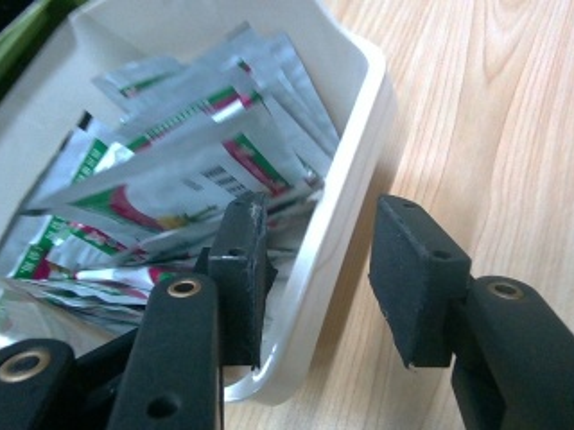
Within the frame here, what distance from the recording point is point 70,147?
182 millimetres

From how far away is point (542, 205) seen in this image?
13.7 centimetres

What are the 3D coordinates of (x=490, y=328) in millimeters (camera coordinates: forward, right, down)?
(62, 33, 18)

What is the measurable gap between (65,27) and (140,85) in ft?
0.157

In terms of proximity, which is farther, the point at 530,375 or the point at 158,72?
the point at 158,72

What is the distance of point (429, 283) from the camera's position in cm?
7.4

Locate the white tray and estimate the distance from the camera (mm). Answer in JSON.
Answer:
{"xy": [354, 135], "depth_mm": 128}

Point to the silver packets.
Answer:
[174,180]

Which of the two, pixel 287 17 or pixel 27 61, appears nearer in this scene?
pixel 287 17

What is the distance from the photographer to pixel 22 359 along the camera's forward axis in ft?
0.188

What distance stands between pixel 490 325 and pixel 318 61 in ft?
0.404

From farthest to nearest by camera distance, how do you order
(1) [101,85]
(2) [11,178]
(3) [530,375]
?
(1) [101,85] → (2) [11,178] → (3) [530,375]

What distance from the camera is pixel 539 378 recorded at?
0.169 ft

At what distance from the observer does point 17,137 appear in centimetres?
17.8

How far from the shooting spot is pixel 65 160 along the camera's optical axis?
180 mm

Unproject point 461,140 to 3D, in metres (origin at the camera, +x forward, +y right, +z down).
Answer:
(0.169, 0.076, -0.032)

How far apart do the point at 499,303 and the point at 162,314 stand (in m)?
0.058

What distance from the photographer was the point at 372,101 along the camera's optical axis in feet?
0.431

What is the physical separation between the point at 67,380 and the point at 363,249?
13.2cm
